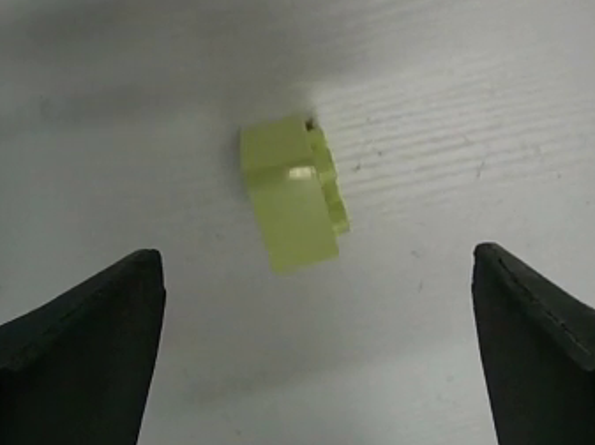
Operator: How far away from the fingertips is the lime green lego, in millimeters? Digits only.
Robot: 39
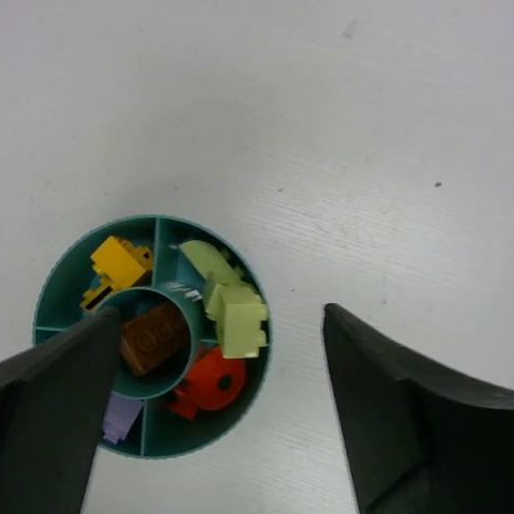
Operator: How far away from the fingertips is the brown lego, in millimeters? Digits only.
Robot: 128
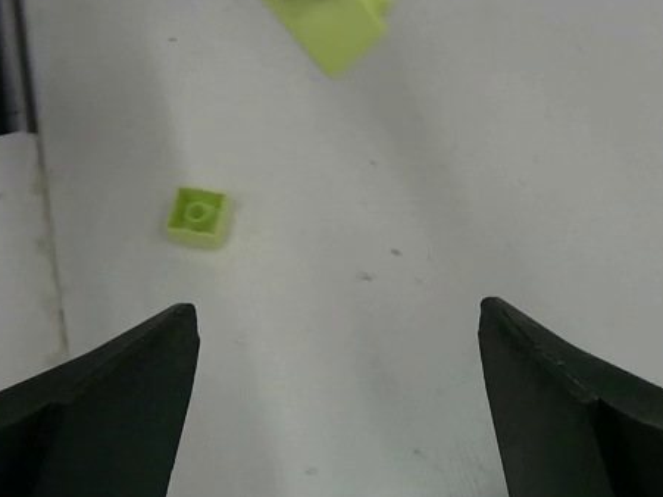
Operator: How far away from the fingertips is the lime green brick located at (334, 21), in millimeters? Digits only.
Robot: 72
